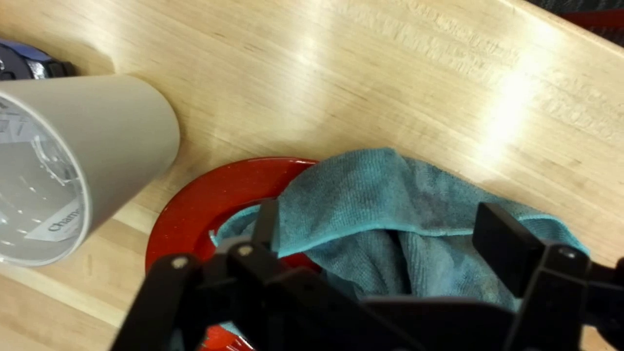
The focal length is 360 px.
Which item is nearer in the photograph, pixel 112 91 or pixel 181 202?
pixel 112 91

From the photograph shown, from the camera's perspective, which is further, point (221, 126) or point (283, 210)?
point (221, 126)

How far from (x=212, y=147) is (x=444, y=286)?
0.197 m

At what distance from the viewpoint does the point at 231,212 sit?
29.1 centimetres

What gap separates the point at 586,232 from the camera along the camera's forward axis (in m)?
0.268

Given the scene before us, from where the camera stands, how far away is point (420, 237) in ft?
0.710

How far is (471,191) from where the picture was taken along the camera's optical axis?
0.829ft

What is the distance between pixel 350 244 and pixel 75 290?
31.5cm

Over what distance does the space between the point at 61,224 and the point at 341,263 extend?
17.8 cm

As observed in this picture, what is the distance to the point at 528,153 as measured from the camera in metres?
0.253

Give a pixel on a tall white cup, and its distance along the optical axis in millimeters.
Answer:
(126, 126), 211 millimeters

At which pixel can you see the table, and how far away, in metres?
(292,78), 0.258 metres

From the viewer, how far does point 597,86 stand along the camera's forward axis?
232 mm

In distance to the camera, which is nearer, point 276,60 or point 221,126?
point 276,60

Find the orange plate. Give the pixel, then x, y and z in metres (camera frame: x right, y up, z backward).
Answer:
[195,210], at (-0.093, -0.027, -0.286)

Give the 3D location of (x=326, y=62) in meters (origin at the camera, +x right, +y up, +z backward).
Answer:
(0.010, 0.080, -0.250)

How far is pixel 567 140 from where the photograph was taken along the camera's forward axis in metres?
0.246

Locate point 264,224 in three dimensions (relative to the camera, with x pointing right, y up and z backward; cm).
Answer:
(-1.8, -1.8, -13.1)

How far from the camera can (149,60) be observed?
269 millimetres

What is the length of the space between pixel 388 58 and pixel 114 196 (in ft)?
0.626

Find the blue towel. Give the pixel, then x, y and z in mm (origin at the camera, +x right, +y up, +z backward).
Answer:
[380,195], at (39, -11, -204)
